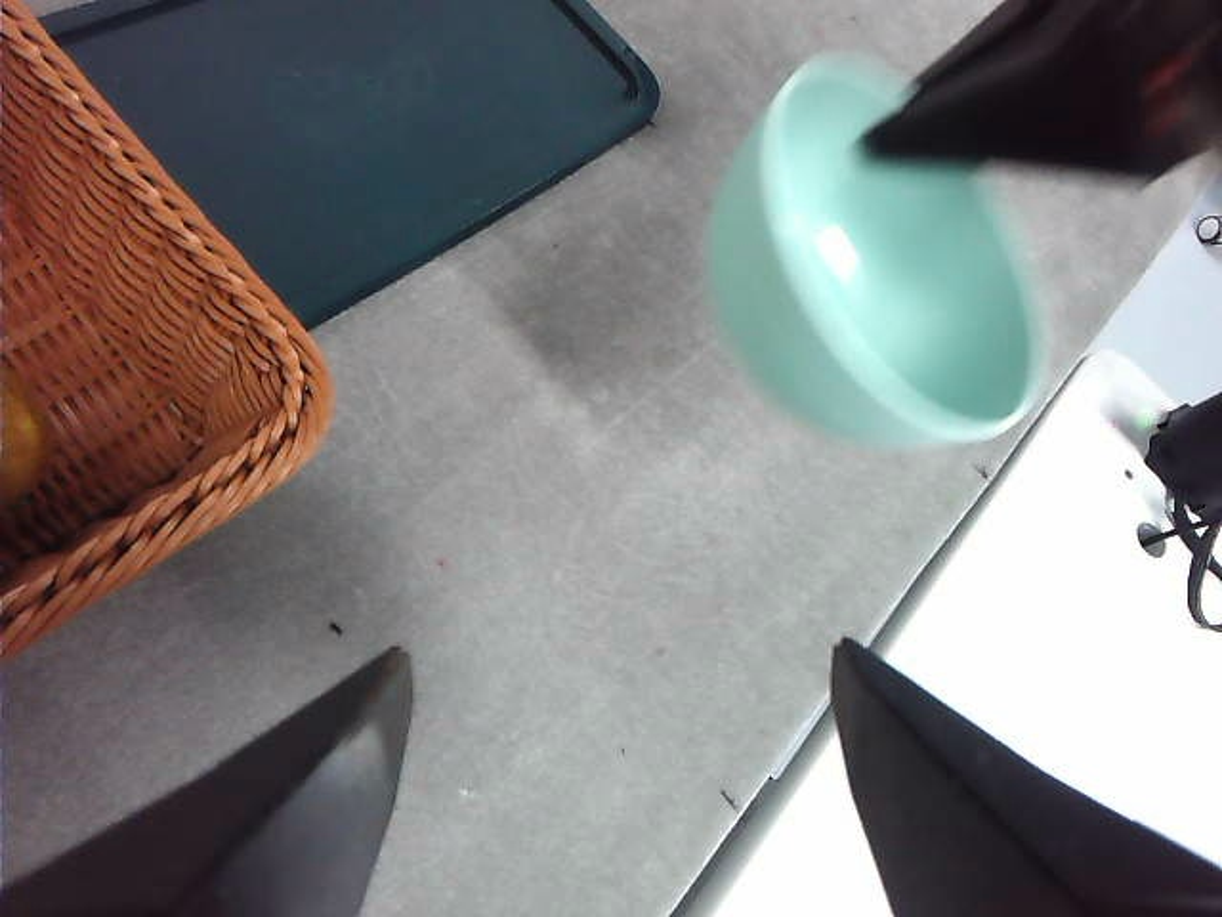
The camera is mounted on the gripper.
Operator: To tow the mint-green bowl at [867, 285] closer to the centre of the photo, which side of it should the rope be tied to, right or left?
Robot: left
Operator: Suppose a robot drags the mint-green bowl at [867, 285] a little to the left. Relative to the image, is that toward the centre or away from the centre?
Robot: toward the centre
Operator: Could the gripper sweep through the whole right half of the photo and hit the part of the basket at [176, 383]?
Robot: no
Operator: Suppose a half-photo thumbnail must exclude the part of the basket at [176, 383]. Which half, right or left, should it show?
Robot: right
